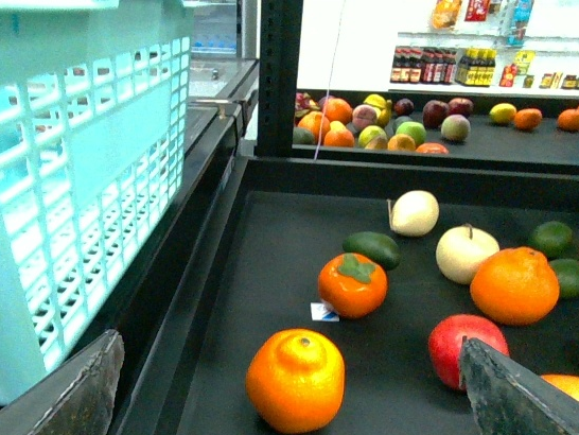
- To protect a centred gripper from the teal basket near column 42, row 192, on which side should a bumper pad go, right or left?
- Left
- Would the horizontal pixel coordinate of the centre be larger than that of the teal basket near column 42, row 192?
- Yes
